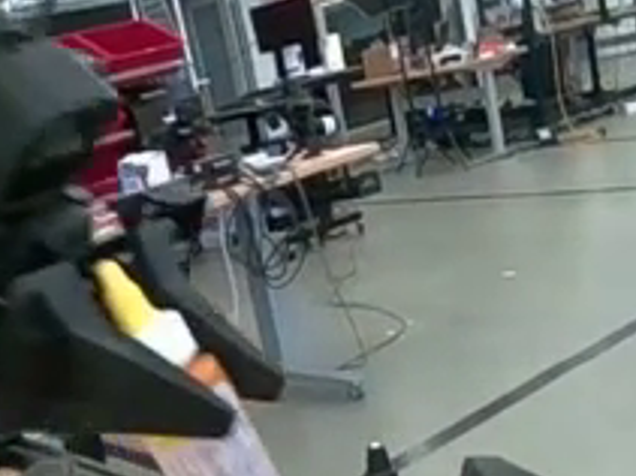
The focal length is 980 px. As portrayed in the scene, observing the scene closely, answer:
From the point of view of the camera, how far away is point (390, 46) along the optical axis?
19.889 ft

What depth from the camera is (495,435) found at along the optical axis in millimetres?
2708

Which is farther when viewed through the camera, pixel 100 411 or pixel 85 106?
pixel 85 106

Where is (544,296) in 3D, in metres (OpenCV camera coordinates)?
(0.837, 0.233, 3.860)

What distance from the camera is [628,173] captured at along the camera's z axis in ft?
18.374

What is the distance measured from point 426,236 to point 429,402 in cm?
227.3

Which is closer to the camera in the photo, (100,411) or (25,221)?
(100,411)

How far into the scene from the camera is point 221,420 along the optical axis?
0.304 m

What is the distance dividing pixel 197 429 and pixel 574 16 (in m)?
6.106

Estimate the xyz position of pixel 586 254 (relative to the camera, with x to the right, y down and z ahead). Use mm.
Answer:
(1100, 82, 4311)

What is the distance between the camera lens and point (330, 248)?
5292 mm

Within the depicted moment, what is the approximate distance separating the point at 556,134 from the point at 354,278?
2313 millimetres

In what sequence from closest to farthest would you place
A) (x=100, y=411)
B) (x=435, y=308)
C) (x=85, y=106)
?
(x=100, y=411)
(x=85, y=106)
(x=435, y=308)

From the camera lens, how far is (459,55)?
20.083 feet

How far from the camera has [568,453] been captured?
2.511 metres

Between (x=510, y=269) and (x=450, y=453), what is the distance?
1.771 metres

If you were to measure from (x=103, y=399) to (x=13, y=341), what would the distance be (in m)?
0.035

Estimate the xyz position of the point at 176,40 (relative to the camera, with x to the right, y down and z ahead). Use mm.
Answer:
(-806, -1091, 5492)

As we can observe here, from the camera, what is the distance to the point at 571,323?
3.490 metres

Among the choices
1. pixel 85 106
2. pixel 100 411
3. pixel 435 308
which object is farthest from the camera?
pixel 435 308

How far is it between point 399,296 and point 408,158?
7.254 feet

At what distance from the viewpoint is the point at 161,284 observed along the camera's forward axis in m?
0.348
